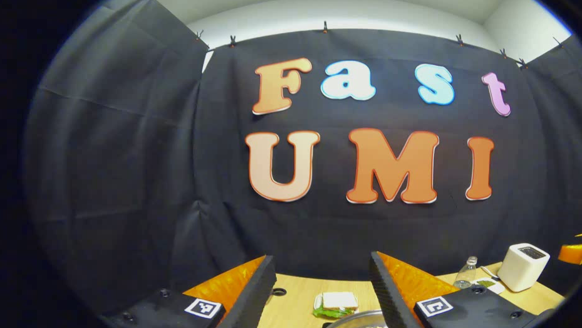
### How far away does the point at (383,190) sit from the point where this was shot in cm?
66.3 cm from the camera.

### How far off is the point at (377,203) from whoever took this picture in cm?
About 66.8 cm from the camera.

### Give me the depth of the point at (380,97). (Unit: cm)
It's 72.4 cm away.

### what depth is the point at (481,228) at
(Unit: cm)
The point at (481,228) sits about 50.7 cm away.

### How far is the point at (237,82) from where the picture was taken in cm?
Looks like 96.9 cm.

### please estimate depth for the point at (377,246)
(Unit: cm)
Roughly 65.0 cm.

